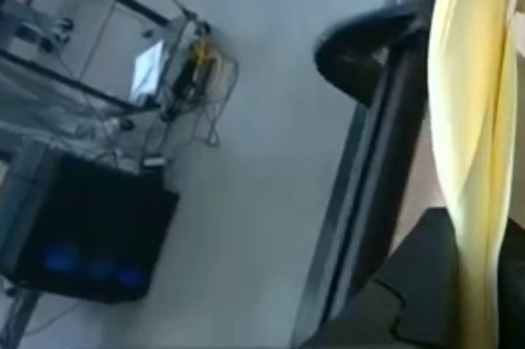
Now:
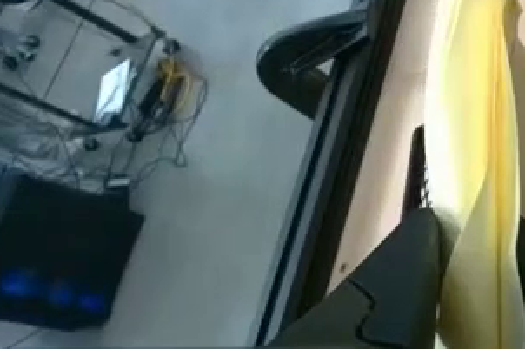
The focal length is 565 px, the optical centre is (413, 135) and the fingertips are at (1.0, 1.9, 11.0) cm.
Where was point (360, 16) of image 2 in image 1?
[414, 8]
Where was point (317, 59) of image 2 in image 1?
[373, 49]
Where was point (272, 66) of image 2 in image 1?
[329, 54]
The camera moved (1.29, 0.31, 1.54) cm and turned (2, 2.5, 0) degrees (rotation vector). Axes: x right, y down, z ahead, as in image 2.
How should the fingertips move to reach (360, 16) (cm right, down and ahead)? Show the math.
In image 1: (414, 8)
Lens distortion: small
Corrected for the turn = (414, 8) rotated by (-2, -2.5, 0) degrees = (389, 28)
Shift in x = 389 − 360 = 29 px
Pixels from centre = 389 − 413 = -24 px
Depth = (focal length × move right − pixels from centre × move ahead) / shift = (565 × 1.29 − (-24) × 1.54) / 29 = (728.85 − (-36.96)) / 29 = 765.81 / 29 = 26.4 cm
Right of the camera = (x − centre x) × depth / focal length = (360 − 413) × 26.4 / 565 = -2.5 cm
Down from the camera = (y − centre y) × depth / focal length = (16 − 135) × 26.4 / 565 = -5.6 cm
From the fingertips = (right, down, depth) − fingertips = (-2.5, -5.6, 26.4) − (1.0, 1.9, 11.0) = (-3.5, -7.5, 15.4) cm
Would the fingertips close on that exact spot? no
